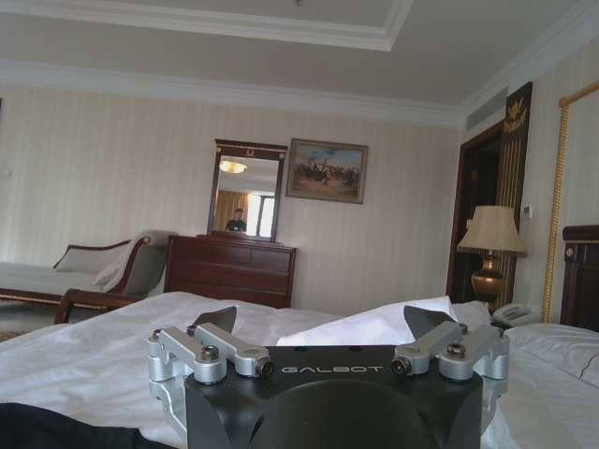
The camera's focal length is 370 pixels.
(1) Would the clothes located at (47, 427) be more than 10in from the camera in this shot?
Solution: Yes.
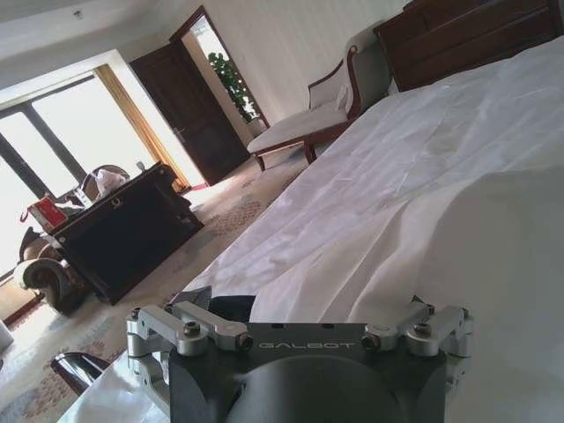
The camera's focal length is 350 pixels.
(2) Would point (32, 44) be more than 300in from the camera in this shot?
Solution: No.
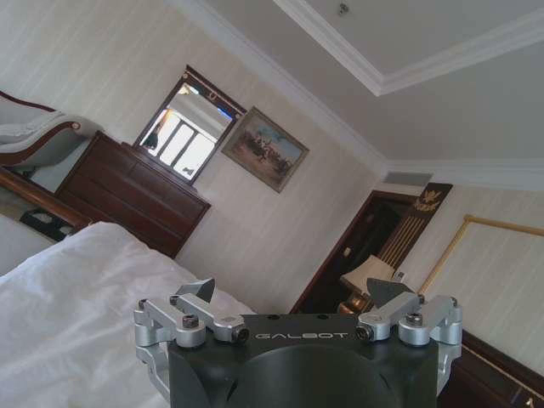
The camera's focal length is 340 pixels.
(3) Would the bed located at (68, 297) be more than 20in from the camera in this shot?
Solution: Yes.
